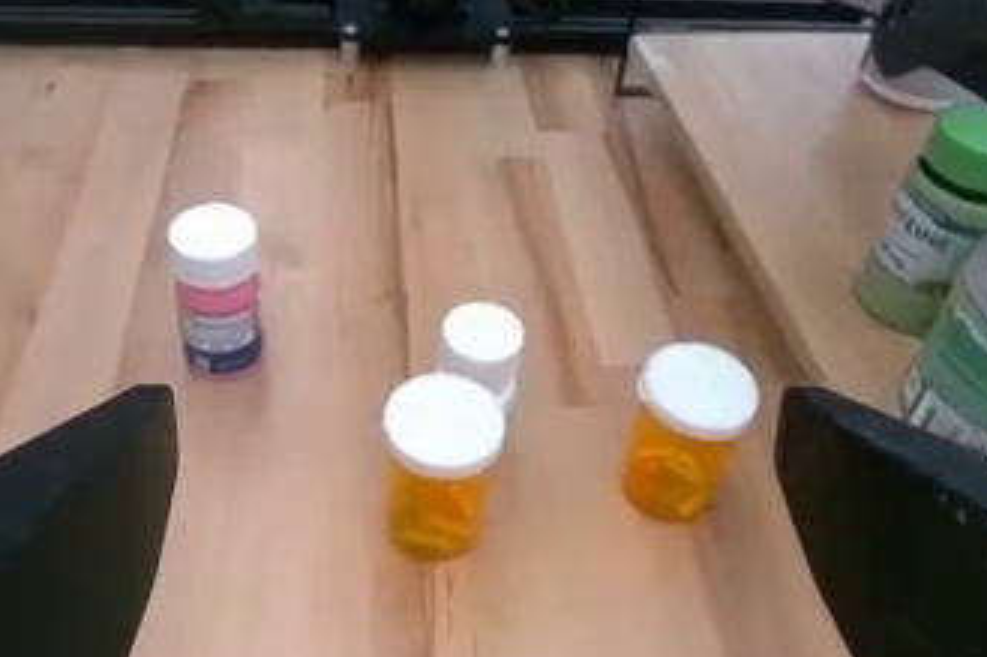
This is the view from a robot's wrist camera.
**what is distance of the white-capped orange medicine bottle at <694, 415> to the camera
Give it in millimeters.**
371mm.

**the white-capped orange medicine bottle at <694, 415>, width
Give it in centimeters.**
4.0cm.

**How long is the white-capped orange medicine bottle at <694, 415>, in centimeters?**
7.7cm.

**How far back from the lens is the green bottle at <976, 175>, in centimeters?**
39.0cm.

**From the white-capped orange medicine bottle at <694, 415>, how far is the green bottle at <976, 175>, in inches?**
6.0in.

